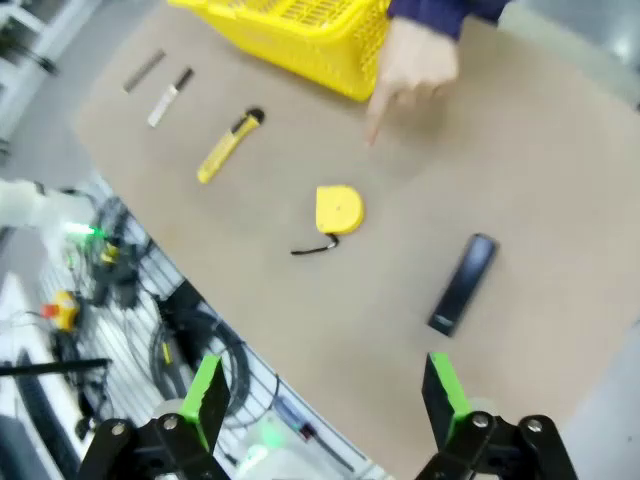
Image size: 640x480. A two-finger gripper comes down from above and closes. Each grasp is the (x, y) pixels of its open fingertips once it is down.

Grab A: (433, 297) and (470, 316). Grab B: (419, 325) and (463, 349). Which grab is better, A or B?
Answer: A

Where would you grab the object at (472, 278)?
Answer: [[441, 276], [482, 297]]

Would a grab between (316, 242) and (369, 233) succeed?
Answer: No

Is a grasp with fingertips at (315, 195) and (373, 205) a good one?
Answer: Yes

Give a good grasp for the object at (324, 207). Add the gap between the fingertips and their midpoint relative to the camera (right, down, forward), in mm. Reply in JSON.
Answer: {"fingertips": [[318, 238], [366, 191]], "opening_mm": 85, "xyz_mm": [28, -42, 454]}

